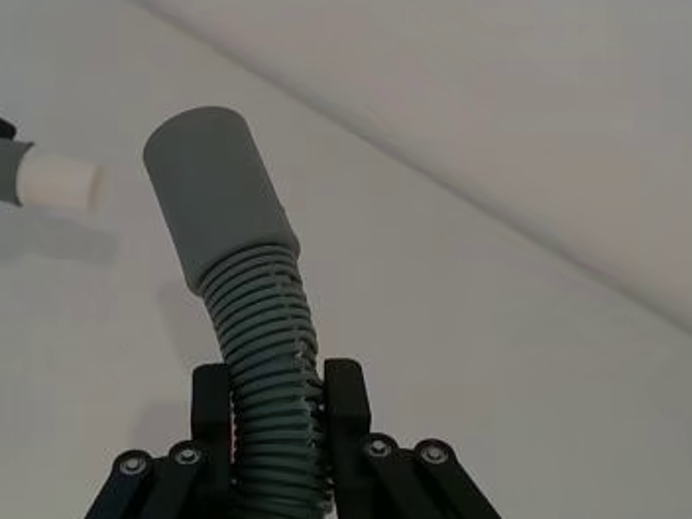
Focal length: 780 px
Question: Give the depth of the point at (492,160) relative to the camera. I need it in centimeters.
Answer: About 48.9 centimeters

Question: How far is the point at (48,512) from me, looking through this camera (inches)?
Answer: About 11.1 inches

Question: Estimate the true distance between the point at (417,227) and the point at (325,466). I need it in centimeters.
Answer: About 30.0 centimeters

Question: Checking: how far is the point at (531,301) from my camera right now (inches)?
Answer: About 16.8 inches

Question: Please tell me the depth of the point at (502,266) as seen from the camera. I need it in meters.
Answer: About 0.442 meters

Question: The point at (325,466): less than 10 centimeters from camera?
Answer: No

